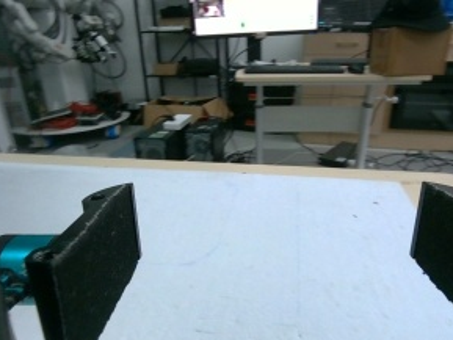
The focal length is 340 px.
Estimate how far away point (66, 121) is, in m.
2.878
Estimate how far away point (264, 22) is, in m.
1.692
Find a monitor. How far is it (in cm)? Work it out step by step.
Position in the image: (224, 18)
Opposite edges: (193, 18), (317, 18)
Apparent size = 317 - 193 = 124 px
Actual size ≈ 61.7 cm
Depth = focal length × actual size / apparent size = 340 × 61.7 / 124 = 169.2 cm
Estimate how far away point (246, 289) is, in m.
0.250
